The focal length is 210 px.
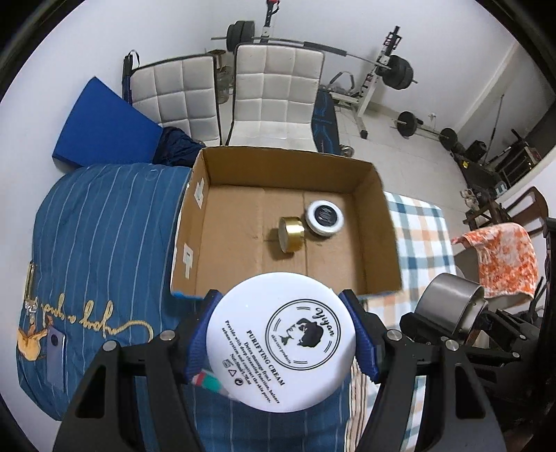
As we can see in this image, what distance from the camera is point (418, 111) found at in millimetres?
1745

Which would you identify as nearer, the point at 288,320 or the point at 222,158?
the point at 288,320

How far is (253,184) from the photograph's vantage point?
1.383 ft

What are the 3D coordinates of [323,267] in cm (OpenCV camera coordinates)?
(7.9, 5.8, 38.4)

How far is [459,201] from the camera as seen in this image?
5.193 ft

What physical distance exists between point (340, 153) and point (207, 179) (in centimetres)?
116.6

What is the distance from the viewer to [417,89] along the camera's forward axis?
4.873 ft

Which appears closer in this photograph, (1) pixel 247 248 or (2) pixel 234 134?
(1) pixel 247 248

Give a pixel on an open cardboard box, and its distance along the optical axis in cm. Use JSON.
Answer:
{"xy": [392, 250], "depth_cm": 31.0}

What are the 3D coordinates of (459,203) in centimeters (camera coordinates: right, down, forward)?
(181.7, -32.2, 157.0)

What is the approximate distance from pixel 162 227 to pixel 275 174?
24.2 cm

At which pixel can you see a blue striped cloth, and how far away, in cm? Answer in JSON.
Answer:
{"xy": [97, 243], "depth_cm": 32.1}

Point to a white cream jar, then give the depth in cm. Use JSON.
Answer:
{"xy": [281, 341], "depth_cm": 8.2}

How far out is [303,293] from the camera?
0.290 feet

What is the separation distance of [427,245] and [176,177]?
0.611 metres

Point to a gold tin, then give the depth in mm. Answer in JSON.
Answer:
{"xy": [291, 238], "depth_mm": 341}

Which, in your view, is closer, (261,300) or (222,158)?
(261,300)

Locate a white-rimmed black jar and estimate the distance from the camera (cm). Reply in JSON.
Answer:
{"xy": [325, 218], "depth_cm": 39.0}

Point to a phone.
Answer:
[55, 351]

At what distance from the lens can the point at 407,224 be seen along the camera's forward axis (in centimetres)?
44.9

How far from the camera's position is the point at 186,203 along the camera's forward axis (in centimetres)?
29.5

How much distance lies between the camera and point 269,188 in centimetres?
43.1

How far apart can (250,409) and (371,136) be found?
2.043m
